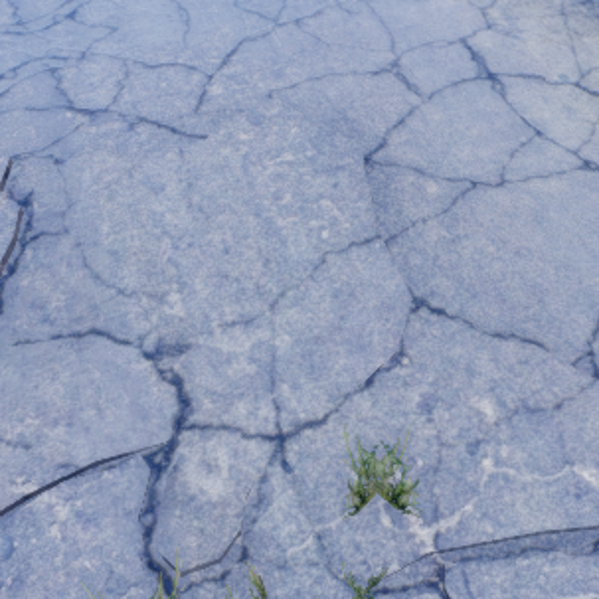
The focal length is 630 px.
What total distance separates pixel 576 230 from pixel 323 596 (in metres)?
2.19

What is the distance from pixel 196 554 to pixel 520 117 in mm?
2992

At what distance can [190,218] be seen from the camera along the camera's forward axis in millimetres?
3262

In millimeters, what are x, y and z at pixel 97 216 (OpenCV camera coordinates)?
(-1033, -429, 3294)

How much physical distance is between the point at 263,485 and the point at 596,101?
10.00ft

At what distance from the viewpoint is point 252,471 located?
8.41 feet

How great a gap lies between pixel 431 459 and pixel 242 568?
0.85 m

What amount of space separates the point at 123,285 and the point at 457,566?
1.93m

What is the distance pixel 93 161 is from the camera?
3484 mm

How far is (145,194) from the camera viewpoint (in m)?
3.35

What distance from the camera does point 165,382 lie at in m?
2.79

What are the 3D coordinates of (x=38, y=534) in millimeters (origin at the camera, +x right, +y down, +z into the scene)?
(-958, 867, 2376)

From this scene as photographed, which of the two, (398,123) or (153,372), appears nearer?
(153,372)

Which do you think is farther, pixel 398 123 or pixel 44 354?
pixel 398 123

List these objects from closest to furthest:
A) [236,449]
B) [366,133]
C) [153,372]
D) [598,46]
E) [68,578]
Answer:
1. [68,578]
2. [236,449]
3. [153,372]
4. [366,133]
5. [598,46]

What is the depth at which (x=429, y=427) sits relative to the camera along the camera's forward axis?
2.64 meters

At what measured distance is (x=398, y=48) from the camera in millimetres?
4119

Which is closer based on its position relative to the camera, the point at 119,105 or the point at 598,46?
the point at 119,105

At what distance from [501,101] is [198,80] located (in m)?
1.87

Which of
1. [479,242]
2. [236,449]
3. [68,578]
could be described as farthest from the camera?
[479,242]

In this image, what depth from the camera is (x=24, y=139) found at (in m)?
3.66

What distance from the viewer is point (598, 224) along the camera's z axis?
10.7 ft

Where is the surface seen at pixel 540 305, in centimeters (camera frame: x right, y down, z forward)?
(116, 3, 299)
